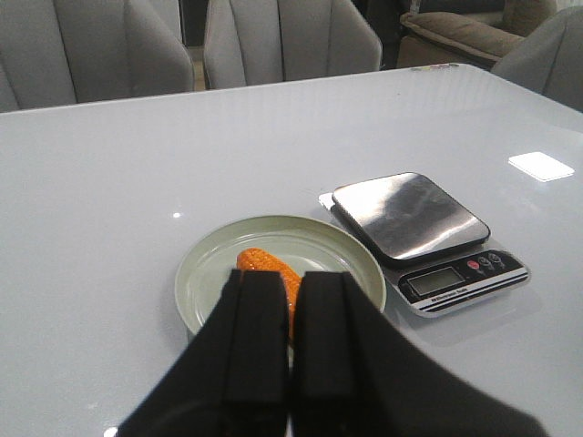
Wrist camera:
Range to the surface at <338, 176>? In m, please. Reply in plain English.
=> Around 0.639 metres.
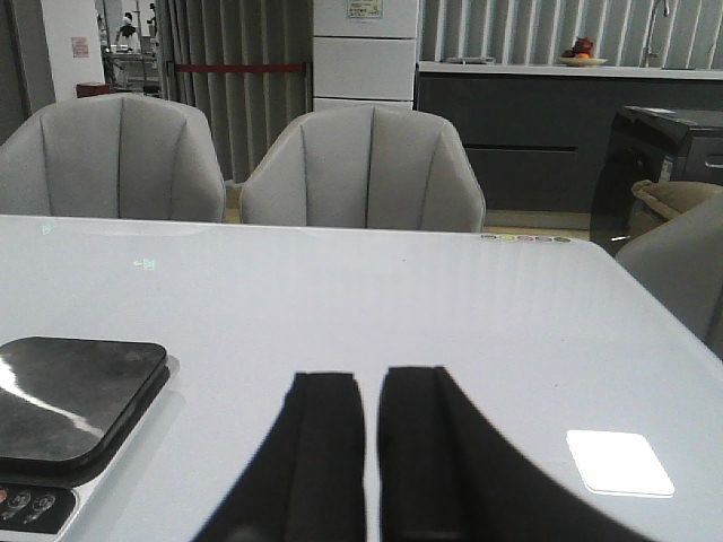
Range to the surface at <714, 460>? In m, please. Reply in plain English.
=> Around 0.410 metres.
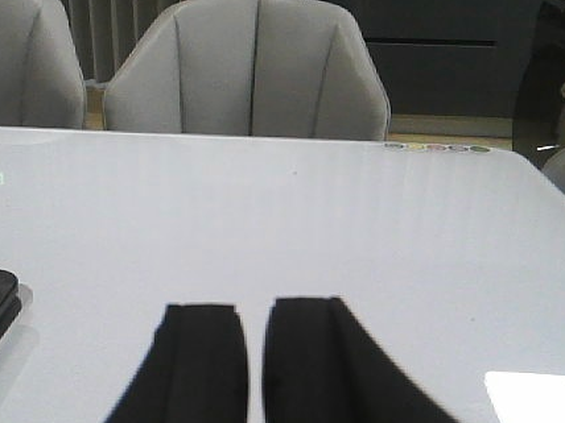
Range to the surface at <338, 132>? In m, please. Reply in plain English.
=> Around 1.065 metres.
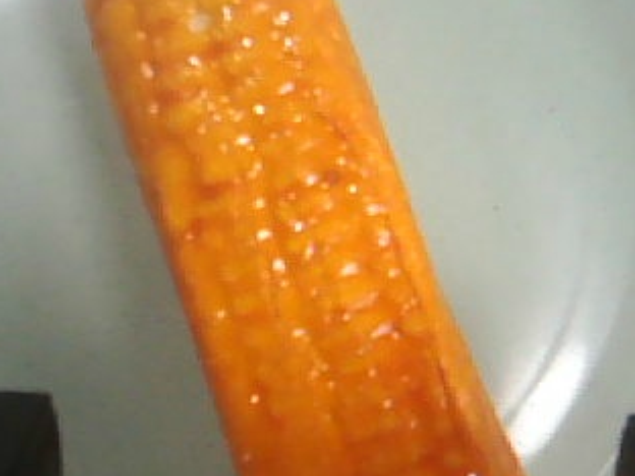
Range to the surface at <353, 121>? In m, please. Reply in plain English.
=> Around 0.129 metres.
